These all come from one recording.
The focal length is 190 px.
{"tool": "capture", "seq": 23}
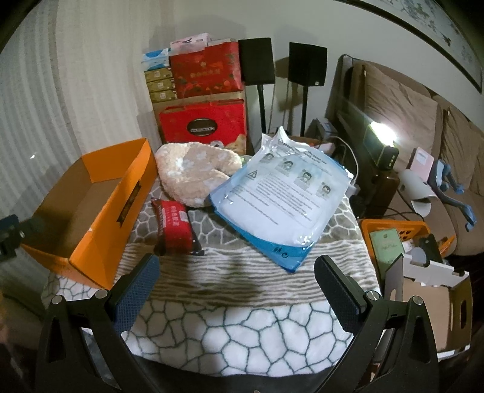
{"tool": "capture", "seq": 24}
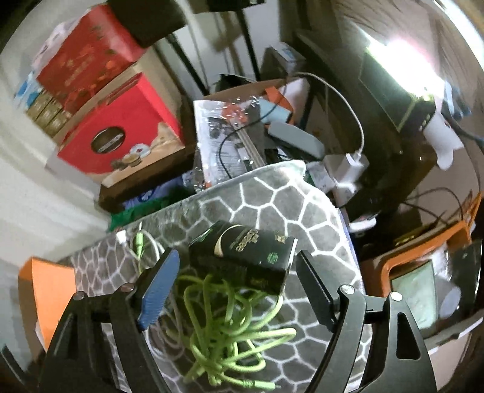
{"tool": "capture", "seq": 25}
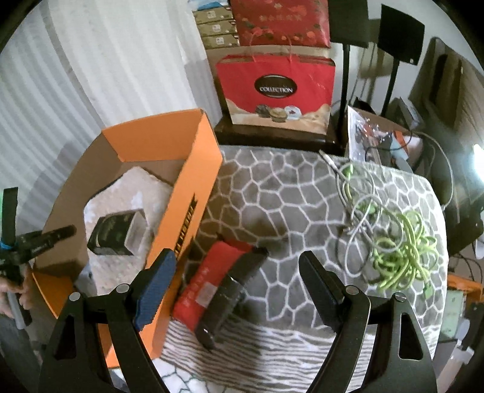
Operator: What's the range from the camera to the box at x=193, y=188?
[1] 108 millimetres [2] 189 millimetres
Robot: [2]
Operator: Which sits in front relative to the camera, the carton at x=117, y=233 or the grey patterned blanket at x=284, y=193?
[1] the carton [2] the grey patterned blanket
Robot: [1]
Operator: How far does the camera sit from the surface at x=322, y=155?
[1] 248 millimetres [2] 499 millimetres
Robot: [1]
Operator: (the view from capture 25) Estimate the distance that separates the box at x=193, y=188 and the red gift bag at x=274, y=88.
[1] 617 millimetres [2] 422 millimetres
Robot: [2]
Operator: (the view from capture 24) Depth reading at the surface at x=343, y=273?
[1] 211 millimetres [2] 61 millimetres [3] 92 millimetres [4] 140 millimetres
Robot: [4]
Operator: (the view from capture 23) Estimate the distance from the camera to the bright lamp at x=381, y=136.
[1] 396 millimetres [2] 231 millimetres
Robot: [1]
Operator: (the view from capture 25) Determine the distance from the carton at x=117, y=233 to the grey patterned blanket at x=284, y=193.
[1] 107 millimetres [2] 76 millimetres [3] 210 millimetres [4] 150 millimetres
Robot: [3]
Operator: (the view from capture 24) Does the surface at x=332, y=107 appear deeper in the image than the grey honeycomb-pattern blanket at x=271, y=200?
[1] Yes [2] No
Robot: [1]
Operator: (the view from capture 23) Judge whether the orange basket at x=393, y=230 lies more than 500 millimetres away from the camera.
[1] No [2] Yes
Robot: [1]
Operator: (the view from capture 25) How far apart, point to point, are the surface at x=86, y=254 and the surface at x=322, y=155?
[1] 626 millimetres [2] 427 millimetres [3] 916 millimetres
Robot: [2]
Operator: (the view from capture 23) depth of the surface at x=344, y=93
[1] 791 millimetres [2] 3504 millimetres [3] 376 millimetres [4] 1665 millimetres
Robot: [1]
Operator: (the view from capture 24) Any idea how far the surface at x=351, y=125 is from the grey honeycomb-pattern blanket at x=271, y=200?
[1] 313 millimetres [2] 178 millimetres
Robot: [1]
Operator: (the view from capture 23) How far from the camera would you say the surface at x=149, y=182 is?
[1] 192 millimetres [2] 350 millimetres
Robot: [2]
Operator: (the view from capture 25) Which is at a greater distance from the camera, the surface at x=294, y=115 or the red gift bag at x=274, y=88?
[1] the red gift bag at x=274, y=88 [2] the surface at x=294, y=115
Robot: [2]
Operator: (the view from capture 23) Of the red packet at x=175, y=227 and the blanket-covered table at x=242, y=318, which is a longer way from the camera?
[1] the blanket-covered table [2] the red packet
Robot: [2]
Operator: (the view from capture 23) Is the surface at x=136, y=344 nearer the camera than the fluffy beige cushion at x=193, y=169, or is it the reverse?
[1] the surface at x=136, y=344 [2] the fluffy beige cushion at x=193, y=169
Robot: [1]
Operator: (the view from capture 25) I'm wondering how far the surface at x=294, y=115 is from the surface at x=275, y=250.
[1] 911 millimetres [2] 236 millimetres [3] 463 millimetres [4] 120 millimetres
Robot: [3]
